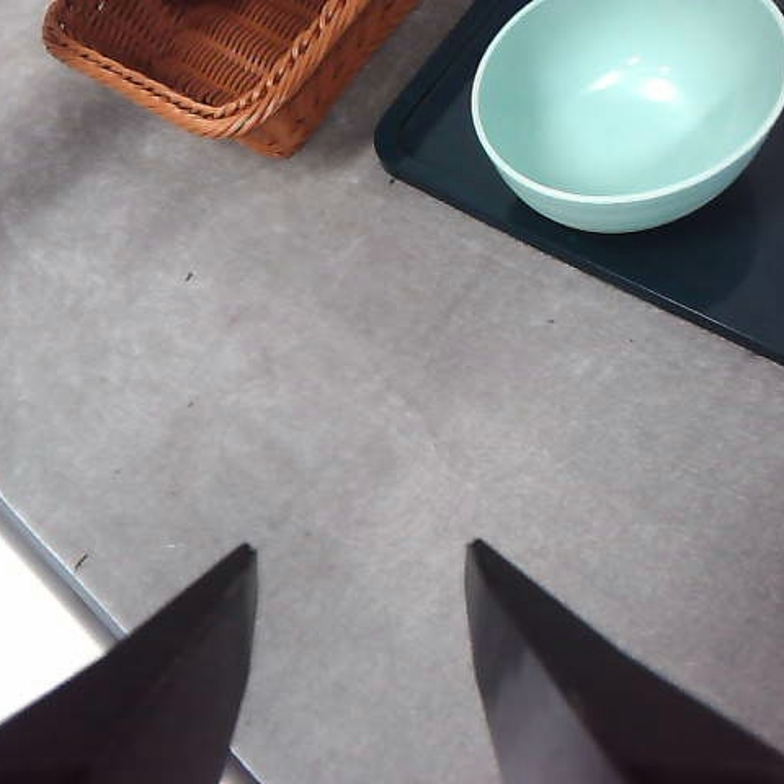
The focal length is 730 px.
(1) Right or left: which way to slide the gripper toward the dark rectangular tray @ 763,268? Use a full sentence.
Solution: Relative to the end effector, the dark rectangular tray @ 763,268 falls on the right.
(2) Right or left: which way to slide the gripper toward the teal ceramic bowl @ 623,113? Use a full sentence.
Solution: Relative to the end effector, the teal ceramic bowl @ 623,113 falls on the right.
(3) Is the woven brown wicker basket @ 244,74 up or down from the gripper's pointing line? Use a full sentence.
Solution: To aim directly at the woven brown wicker basket @ 244,74, the end effector must shift, in its own frame, up.
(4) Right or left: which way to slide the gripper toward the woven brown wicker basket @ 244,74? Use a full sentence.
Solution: Relative to the end effector, the woven brown wicker basket @ 244,74 falls on the left.
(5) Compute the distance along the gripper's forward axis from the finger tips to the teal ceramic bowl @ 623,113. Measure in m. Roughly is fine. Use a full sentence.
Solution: Moving straight along its axis, the tool tip reaches the level of the teal ceramic bowl @ 623,113 after 0.27 meters.
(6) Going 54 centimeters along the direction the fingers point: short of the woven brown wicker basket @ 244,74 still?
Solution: Nope.
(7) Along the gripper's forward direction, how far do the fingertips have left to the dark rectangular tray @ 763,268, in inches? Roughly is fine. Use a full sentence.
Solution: The remaining forward travel before the fingers are even with the dark rectangular tray @ 763,268 is 8 inches.
